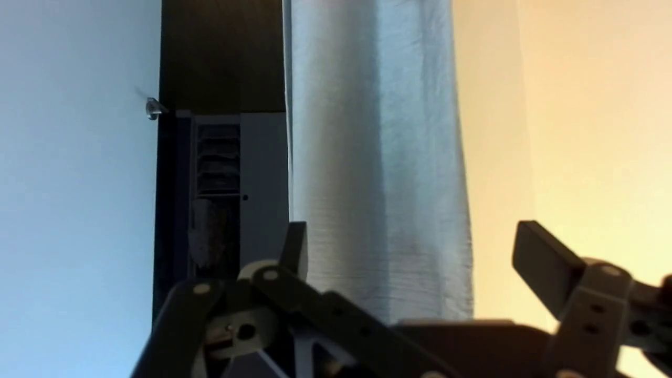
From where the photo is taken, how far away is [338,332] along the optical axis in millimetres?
85

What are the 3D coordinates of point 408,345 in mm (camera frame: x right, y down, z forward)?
(14, 31, 78)

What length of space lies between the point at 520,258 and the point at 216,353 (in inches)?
4.71

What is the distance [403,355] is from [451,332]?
0.077 feet

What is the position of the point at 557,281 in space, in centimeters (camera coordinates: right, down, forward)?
(7.4, 3.1, 13.0)

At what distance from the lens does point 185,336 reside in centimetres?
9.0

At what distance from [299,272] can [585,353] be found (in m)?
0.08

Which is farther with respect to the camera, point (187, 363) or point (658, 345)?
point (658, 345)

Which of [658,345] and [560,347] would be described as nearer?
[560,347]

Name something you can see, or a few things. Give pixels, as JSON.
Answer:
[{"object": "curtain", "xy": [367, 157]}]

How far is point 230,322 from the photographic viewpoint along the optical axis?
110 millimetres

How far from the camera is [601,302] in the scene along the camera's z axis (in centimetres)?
9.4

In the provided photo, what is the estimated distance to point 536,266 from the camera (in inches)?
5.66

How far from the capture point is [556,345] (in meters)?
0.08

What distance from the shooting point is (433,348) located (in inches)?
3.45

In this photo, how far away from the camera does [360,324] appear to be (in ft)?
0.29
